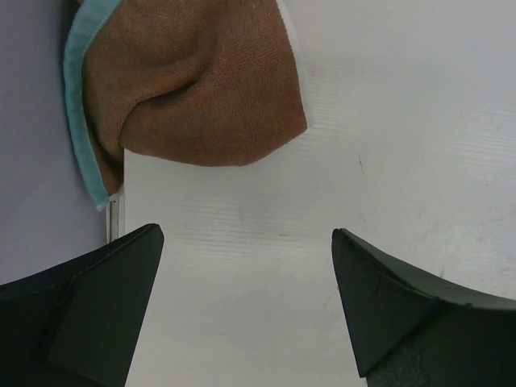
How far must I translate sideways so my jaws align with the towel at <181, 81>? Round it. Left by 5cm.
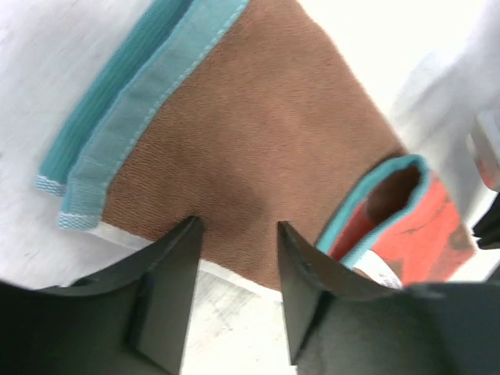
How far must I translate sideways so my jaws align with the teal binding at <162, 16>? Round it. Left by 3cm.
